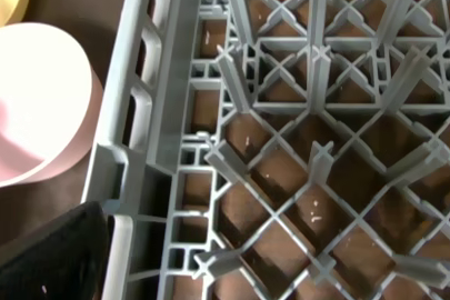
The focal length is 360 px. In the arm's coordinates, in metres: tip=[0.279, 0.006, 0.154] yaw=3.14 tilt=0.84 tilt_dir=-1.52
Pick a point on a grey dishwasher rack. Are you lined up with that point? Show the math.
Grey dishwasher rack: at (313, 68)
Where the gripper would land if lowered straight down: (292, 245)
Offset right in the image: about 0.016 m
Offset up in the image: about 0.092 m
Image right, in the arm's axes = (cos(yaw), sin(yaw)) = (cos(3.14), sin(3.14)) = (-1.000, 0.002)
Image up, in the arm's axes = (-sin(yaw), cos(yaw)) = (-0.002, -1.000)
Move = offset right * image right + offset up * image up = 0.016 * (-1.000, 0.002) + 0.092 * (-0.002, -1.000) = (-0.016, -0.092) m
Target = tip + move = (0.279, 0.006) + (-0.016, -0.092) = (0.263, -0.086) m
Length of the move = sqrt((-0.016)^2 + (-0.092)^2) = 0.093 m
Lined up (within 0.02 m)? 0.093 >= 0.02, so no
